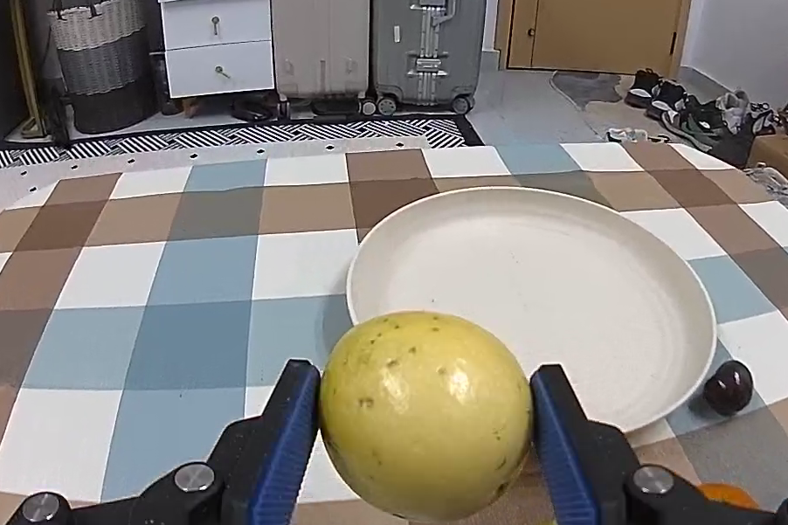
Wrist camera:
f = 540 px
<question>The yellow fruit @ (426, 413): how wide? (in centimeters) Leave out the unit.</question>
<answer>4</answer>
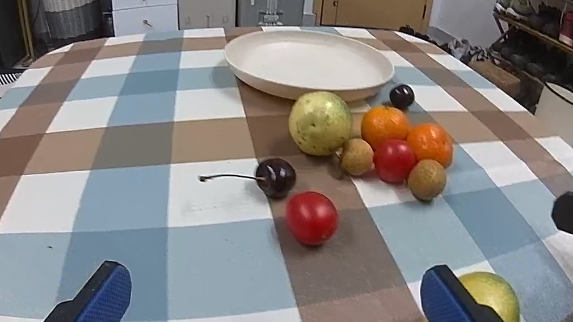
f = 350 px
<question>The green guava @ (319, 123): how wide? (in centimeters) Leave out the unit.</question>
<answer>5</answer>
